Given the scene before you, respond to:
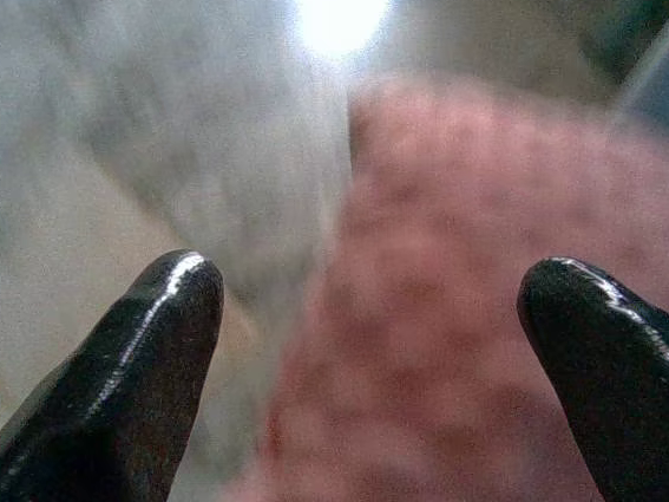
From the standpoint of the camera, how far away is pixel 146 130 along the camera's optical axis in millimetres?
675

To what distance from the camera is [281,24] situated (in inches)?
33.79

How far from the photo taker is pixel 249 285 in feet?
1.841

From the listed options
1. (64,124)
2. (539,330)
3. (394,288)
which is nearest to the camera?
(539,330)

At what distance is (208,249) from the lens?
58.2 centimetres

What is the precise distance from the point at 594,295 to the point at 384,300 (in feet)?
0.217

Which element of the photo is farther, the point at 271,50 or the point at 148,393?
the point at 271,50

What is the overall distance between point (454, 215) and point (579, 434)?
0.083 metres

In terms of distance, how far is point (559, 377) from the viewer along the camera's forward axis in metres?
0.089

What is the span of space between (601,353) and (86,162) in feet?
2.217

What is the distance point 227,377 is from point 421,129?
0.395 metres

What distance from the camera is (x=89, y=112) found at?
2.238 ft

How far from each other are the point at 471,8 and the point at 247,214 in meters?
0.694

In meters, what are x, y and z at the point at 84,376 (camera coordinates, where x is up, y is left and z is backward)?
(-0.016, 0.033, -0.064)

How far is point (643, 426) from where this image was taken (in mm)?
67

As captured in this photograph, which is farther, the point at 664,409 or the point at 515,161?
the point at 515,161

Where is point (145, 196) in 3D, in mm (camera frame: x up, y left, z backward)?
(68, 238, -612)

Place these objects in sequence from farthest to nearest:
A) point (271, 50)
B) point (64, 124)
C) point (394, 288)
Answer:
point (271, 50) → point (64, 124) → point (394, 288)

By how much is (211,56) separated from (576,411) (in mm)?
824

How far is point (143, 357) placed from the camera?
67 mm

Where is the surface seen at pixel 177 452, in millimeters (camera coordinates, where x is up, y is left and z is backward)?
(-34, 26, -82)

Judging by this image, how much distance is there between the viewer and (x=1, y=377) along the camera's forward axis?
1.576 feet

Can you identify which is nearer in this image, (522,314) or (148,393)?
(148,393)
